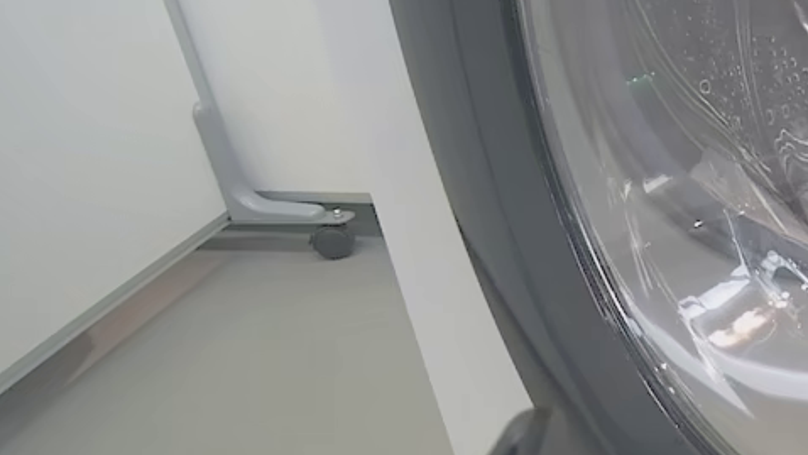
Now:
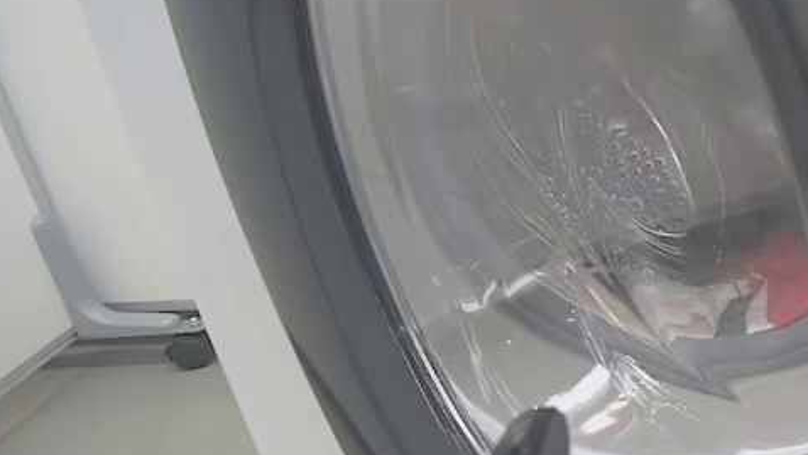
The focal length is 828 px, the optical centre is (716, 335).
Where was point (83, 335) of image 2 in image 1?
[236, 220]
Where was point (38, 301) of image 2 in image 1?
[196, 183]
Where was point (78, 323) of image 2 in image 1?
[232, 208]
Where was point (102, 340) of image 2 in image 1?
[253, 226]
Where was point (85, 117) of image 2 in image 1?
[243, 8]
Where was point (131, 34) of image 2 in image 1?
out of view
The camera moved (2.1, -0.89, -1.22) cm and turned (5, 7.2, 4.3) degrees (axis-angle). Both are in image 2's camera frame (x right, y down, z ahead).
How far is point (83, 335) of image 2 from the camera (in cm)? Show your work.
Same point in image 1: (236, 220)
Lens distortion: too large to triangulate
Estimated depth ≈ 104.5 cm
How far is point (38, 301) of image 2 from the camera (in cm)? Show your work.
Same point in image 1: (196, 183)
Lens distortion: too large to triangulate
Estimated depth ≈ 99.9 cm
